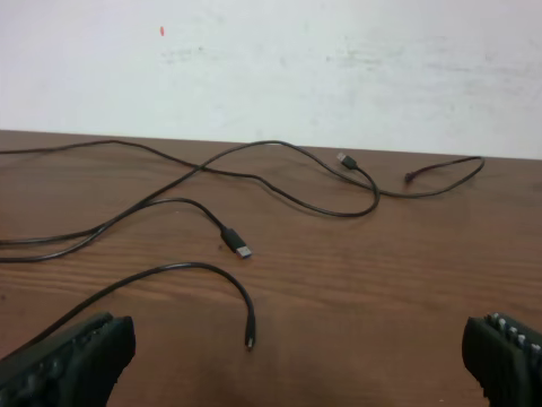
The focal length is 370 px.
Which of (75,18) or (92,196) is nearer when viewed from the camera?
(92,196)

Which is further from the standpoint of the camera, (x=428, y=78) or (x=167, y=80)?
(x=167, y=80)

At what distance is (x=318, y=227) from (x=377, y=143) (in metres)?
0.26

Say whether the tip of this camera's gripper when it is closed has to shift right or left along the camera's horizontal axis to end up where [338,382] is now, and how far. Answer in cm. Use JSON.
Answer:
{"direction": "right", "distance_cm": 4.1}

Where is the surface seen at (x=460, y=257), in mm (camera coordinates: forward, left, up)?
(377, -203, -58)

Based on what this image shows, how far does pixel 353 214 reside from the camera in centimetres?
44.2

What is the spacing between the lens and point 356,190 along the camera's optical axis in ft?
1.63

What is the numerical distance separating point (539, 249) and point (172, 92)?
0.55m

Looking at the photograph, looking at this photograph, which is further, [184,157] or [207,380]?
[184,157]

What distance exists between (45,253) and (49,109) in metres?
0.35

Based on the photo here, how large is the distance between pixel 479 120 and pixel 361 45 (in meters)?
0.23

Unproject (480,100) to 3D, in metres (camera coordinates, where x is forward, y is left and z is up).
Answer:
(0.552, -0.331, 0.164)

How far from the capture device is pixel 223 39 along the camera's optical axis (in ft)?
1.79

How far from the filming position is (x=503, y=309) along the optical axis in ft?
1.03

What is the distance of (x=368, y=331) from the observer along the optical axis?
29.6 centimetres

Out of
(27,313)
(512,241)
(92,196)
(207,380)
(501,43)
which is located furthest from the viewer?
(501,43)

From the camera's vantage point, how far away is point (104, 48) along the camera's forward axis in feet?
1.87

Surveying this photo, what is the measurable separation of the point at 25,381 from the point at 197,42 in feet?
1.83

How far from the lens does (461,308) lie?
1.040 ft

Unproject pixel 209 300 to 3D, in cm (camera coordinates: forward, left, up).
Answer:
(32.6, 5.3, -8.4)

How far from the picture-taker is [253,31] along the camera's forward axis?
53.7cm

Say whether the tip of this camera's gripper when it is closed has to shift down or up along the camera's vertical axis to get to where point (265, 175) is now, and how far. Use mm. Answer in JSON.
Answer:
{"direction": "up", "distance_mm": 73}

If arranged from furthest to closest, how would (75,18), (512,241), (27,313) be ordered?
(75,18)
(512,241)
(27,313)

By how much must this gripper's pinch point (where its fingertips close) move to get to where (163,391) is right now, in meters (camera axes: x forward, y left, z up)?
(0.159, 0.080, -0.094)

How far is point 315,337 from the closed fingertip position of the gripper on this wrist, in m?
0.21

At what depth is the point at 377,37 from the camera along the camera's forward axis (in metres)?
0.52

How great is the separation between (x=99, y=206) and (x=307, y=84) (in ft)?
1.12
